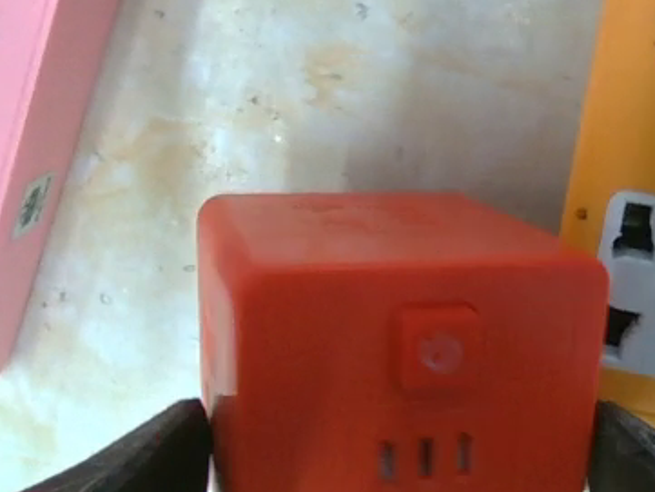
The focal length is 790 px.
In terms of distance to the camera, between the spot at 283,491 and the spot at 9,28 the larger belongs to the spot at 9,28.
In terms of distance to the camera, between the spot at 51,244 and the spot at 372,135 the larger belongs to the spot at 51,244.
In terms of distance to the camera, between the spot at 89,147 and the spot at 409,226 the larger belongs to the spot at 89,147.
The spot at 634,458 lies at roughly 110 millimetres from the camera.
